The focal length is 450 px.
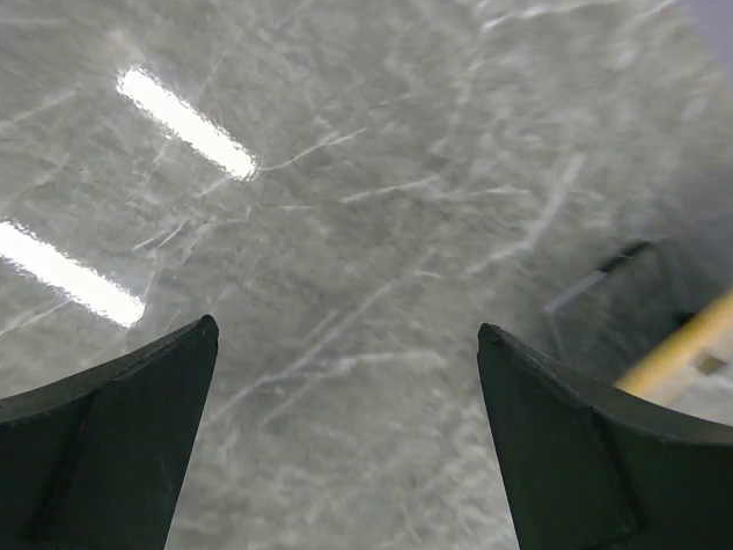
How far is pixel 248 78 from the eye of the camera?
31.0cm

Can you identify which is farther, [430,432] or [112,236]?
[430,432]

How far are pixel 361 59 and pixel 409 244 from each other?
0.472 ft

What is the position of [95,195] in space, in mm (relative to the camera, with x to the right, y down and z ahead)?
(-177, -52, 293)

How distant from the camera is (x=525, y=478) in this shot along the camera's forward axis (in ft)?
0.338

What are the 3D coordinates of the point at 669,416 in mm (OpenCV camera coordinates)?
(51, 24, 75)

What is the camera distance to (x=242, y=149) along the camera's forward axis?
0.317 meters

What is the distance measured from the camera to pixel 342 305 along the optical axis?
1.178 feet

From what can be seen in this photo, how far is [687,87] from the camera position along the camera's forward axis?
1.433 feet

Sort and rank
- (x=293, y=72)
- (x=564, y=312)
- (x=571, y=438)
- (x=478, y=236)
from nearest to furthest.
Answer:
(x=571, y=438) → (x=293, y=72) → (x=478, y=236) → (x=564, y=312)

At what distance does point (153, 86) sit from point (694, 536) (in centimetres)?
33.6

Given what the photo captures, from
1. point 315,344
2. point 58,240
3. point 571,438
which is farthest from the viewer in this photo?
point 315,344

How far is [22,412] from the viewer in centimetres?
7.2

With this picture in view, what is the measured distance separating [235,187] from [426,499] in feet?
1.065

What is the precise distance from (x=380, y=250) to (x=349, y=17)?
17.1cm

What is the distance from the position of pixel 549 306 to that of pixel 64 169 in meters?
0.402

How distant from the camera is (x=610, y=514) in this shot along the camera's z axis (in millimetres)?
69

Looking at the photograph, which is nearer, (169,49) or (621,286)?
(169,49)

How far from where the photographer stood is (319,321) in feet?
1.166

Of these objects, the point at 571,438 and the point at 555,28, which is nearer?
the point at 571,438

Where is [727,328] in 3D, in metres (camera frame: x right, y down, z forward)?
(0.178, 0.026, 0.221)

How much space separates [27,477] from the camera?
6.7 centimetres

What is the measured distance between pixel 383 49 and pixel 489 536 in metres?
0.460
